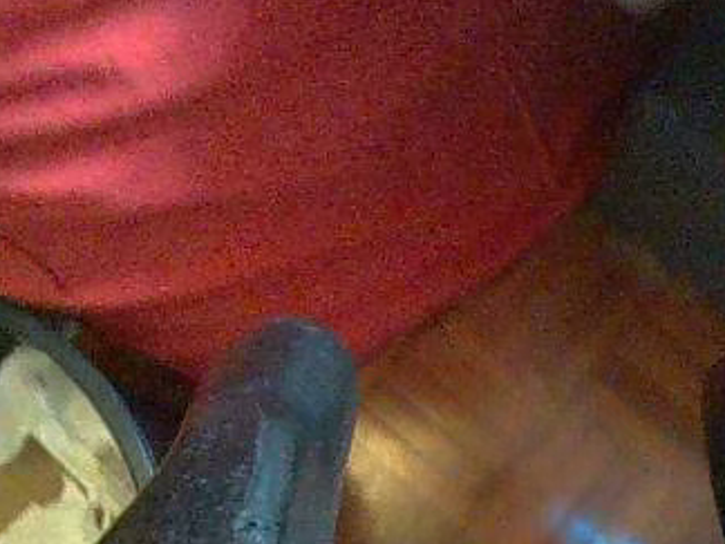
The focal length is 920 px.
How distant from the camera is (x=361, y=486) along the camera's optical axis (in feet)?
2.184

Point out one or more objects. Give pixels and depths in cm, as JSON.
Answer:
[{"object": "wooden parquet floor", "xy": [482, 533], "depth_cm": 64.5}]

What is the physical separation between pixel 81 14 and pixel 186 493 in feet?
0.760

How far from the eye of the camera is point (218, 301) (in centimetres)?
46.6

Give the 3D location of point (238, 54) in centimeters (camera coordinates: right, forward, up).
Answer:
(-4.4, 33.7, 7.8)

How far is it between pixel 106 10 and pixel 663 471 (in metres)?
0.516

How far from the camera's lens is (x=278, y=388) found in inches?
3.34

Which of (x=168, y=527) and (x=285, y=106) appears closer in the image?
(x=168, y=527)

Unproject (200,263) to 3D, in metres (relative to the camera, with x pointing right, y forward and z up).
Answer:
(-0.075, 0.432, 0.004)

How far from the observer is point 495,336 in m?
0.677

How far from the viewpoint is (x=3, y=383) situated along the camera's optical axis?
1.732ft

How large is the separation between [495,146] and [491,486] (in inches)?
10.55

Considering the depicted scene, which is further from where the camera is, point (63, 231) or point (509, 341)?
point (509, 341)

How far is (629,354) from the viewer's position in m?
0.660

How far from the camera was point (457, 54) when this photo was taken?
435mm

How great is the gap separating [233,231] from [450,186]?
143mm

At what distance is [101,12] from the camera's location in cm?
27.7

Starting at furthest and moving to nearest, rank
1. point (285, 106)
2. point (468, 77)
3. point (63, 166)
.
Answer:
1. point (468, 77)
2. point (285, 106)
3. point (63, 166)
